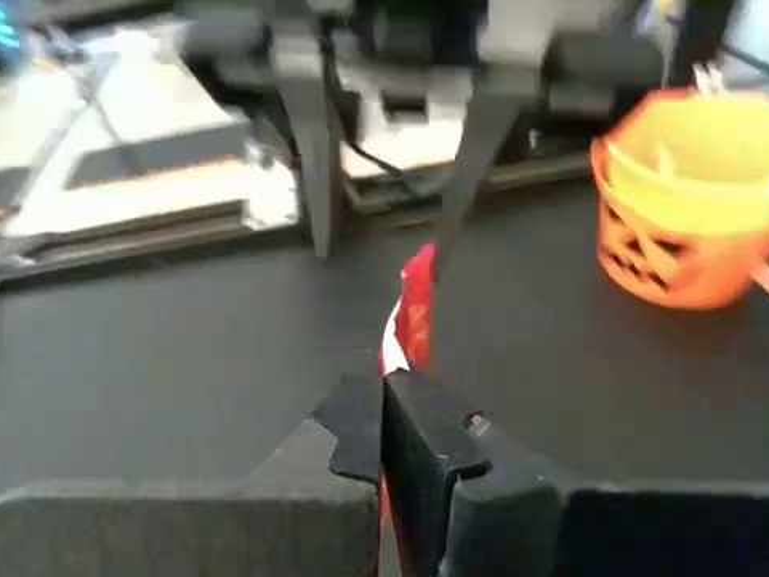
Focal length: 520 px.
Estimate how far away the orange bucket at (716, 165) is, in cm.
42.1
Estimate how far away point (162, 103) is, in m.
3.244
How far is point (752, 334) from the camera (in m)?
0.386
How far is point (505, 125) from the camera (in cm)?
19.6
